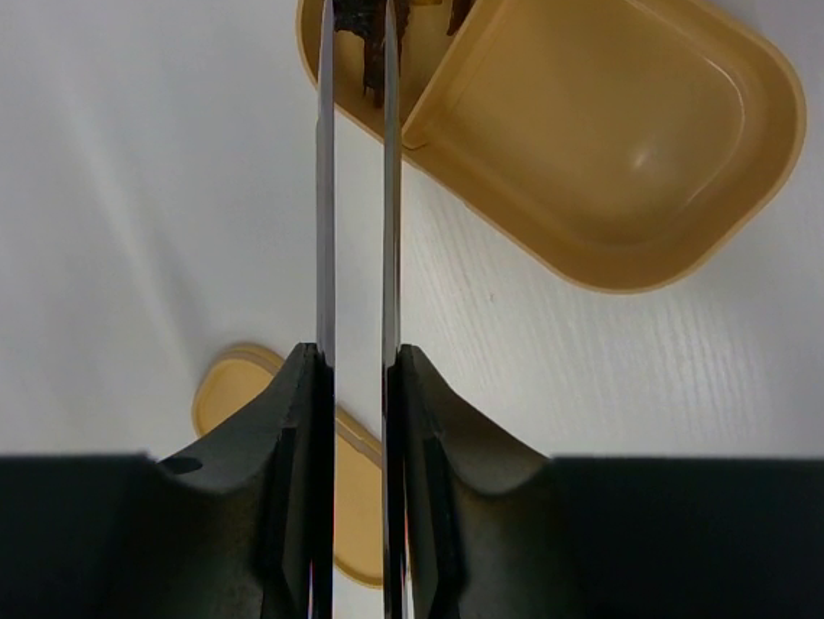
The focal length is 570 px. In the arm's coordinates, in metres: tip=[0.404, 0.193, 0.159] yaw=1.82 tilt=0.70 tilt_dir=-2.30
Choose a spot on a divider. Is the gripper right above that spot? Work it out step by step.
Divider: at (461, 32)
Spot straight below the gripper: (491, 240)
Gap right in the picture ≈ -0.007 m
Gap up in the picture ≈ 0.090 m
Picture right, in the arm's axes = (cos(yaw), sin(yaw)) = (cos(1.82), sin(1.82)) = (-0.247, 0.969)
Picture up, in the arm's axes = (-sin(yaw), cos(yaw)) = (-0.969, -0.247)
Move = gap right × picture right + gap up × picture up = -0.007 × (-0.247, 0.969) + 0.090 × (-0.969, -0.247) = (-0.085, -0.029) m
Target = tip + move = (0.404, 0.193) + (-0.085, -0.029) = (0.319, 0.164) m
Distance to move = √((-0.085)² + (-0.029)²) = 0.090 m
Lined up (within 0.02 m)? 0.090 ≥ 0.02, so no
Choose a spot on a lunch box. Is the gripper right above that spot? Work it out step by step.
Lunch box: at (709, 243)
Spot straight below the gripper: (491, 240)
Gap right in the picture ≈ 0.087 m
Gap up in the picture ≈ 0.015 m
Picture right, in the arm's axes = (cos(yaw), sin(yaw)) = (cos(1.82), sin(1.82)) = (-0.247, 0.969)
Picture up, in the arm's axes = (-sin(yaw), cos(yaw)) = (-0.969, -0.247)
Move = gap right × picture right + gap up × picture up = 0.087 × (-0.247, 0.969) + 0.015 × (-0.969, -0.247) = (-0.036, 0.081) m
Target = tip + move = (0.404, 0.193) + (-0.036, 0.081) = (0.368, 0.274) m
Distance to move = √((-0.036)² + 0.081²) = 0.089 m
Lined up (within 0.02 m)? 0.089 ≥ 0.02, so no
